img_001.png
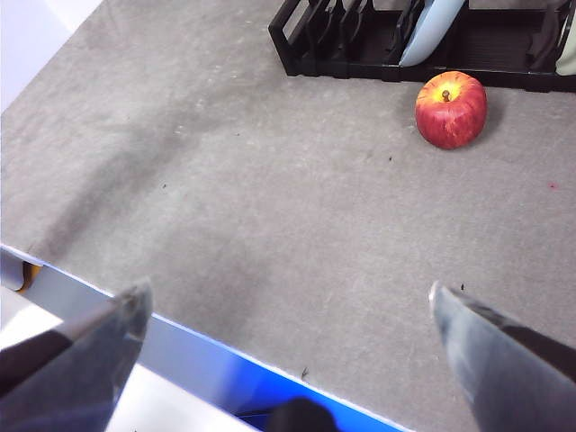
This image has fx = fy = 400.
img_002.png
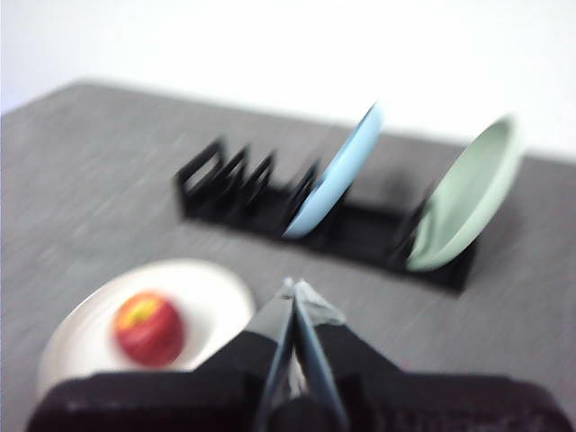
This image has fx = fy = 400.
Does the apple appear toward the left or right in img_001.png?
right
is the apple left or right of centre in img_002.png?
left
